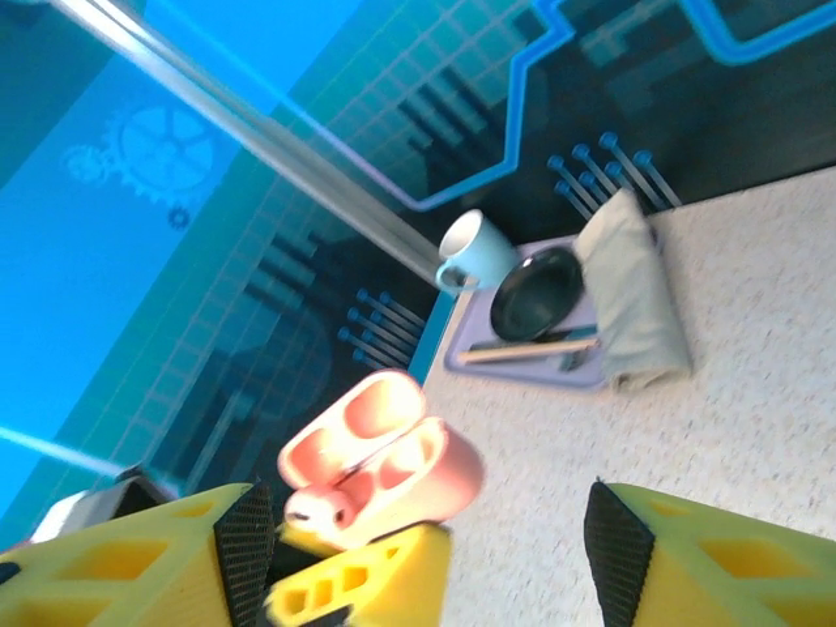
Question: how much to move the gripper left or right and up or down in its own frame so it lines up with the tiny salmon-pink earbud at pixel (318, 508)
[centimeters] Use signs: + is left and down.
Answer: (3.4, 5.4)

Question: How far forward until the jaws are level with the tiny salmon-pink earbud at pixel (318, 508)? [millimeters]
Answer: 51

